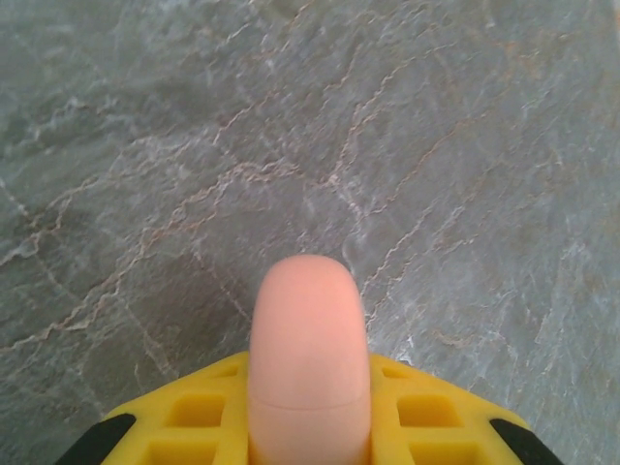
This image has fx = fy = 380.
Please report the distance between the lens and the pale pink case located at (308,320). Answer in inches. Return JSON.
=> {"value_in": 2.4}
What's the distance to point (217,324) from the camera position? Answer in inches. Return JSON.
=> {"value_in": 4.1}
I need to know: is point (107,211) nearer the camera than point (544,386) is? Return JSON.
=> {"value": true}
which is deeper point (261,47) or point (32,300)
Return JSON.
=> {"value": "point (261,47)"}
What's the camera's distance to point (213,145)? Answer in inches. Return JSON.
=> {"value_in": 4.2}
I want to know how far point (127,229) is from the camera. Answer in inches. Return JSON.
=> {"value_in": 3.6}
